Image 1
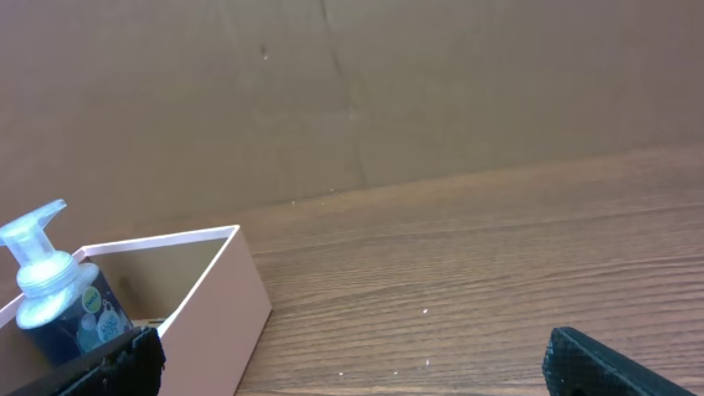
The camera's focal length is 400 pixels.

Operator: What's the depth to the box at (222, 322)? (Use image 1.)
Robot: 323 mm
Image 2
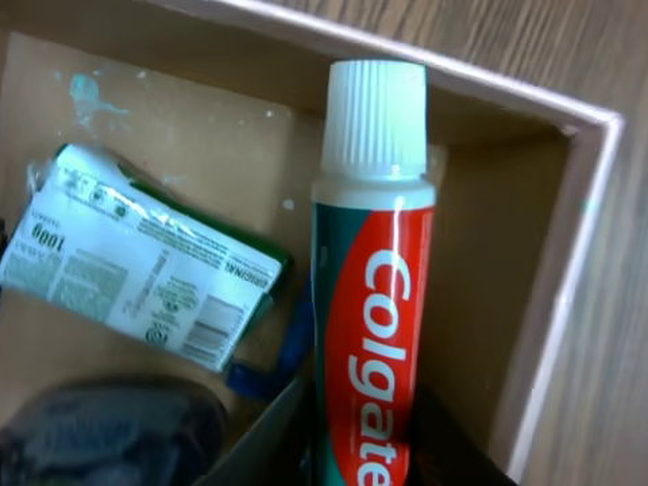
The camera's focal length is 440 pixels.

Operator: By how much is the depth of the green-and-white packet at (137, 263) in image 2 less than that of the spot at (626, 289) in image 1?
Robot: 175 mm
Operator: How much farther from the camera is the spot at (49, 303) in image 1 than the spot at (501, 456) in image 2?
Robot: 216 mm
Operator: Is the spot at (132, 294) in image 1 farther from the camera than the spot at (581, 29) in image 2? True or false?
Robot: true
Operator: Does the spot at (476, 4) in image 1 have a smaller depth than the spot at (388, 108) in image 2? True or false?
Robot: false
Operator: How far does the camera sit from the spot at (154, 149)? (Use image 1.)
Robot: 665 mm
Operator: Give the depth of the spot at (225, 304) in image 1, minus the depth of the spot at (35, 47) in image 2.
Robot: 156 mm
